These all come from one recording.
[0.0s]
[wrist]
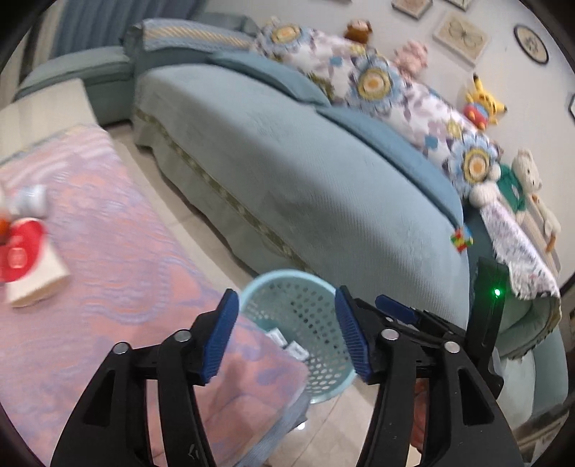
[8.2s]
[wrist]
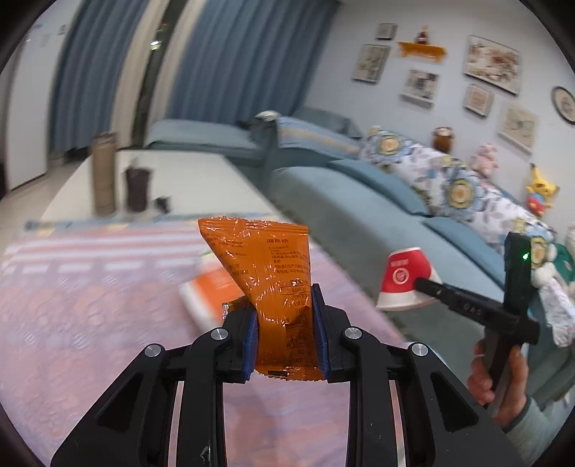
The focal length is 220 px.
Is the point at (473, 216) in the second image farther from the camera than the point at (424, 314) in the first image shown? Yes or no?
Yes
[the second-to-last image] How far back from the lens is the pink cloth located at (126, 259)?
0.176 m
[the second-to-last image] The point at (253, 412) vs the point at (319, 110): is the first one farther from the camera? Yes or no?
No
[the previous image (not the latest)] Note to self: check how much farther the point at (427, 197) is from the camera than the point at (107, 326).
0.505 m
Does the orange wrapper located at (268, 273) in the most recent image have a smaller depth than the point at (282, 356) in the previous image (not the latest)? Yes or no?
Yes
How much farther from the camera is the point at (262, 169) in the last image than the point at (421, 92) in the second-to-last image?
0.674 m
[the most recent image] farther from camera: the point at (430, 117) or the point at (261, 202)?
The point at (430, 117)
